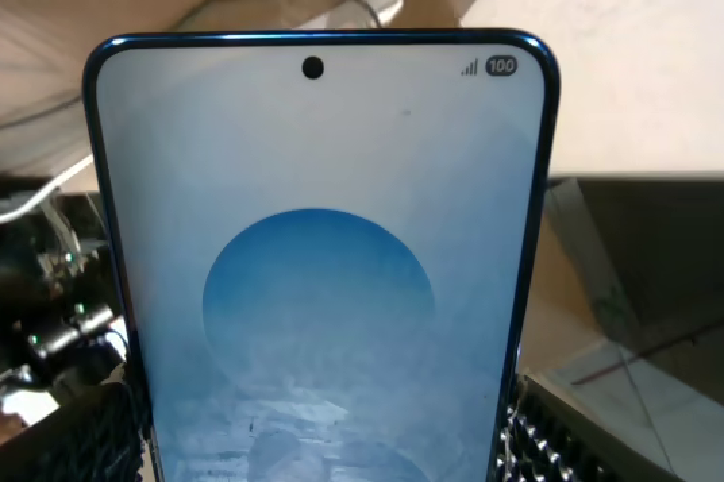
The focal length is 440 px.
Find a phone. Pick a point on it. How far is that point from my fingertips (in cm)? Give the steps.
Where the fingertips would meet: pixel (323, 394), depth ~ 9.5 cm
Phone: pixel (322, 158), depth ~ 7.5 cm
Forward = object depth - fingertip depth = 7.5 - 9.5 = -2.0 cm
Right of the fingertips ~ 0.0 cm
Down from the fingertips ~ -4.7 cm
Straight-line distance = sqrt(forward**2 + right**2 + down**2) = sqrt((-2.0)**2 + 0.0**2 + (-4.7)**2) = 5.1 cm
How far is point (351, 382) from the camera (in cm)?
9.0
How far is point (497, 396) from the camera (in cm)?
9.1
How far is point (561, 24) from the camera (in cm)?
61.3
